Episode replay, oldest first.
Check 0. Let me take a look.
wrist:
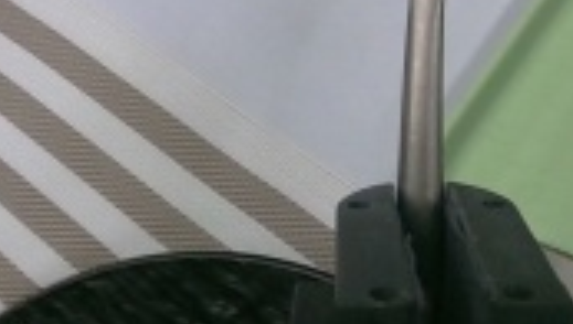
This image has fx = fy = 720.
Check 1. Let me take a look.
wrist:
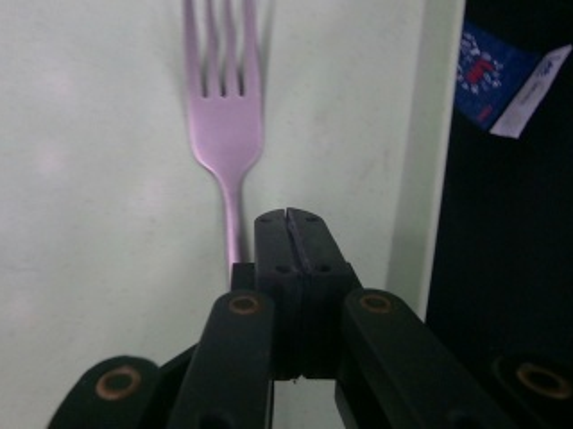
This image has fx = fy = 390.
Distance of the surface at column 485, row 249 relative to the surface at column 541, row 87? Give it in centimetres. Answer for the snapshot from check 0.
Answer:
14.0 cm.
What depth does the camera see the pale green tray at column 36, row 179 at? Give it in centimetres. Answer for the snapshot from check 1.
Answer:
11.7 cm.
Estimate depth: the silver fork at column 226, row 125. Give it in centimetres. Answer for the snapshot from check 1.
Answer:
12.8 cm.
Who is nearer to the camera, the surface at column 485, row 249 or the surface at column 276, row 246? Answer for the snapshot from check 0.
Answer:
The surface at column 485, row 249.
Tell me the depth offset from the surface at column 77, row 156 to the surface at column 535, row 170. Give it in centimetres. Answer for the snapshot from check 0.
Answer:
-4.6 cm.
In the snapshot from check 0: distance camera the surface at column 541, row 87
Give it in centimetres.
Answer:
20.8 cm.
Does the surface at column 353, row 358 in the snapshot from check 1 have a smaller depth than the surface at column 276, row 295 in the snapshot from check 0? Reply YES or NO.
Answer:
YES.
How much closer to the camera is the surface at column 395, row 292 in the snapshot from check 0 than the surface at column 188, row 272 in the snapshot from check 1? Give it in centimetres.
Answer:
4.6 cm.
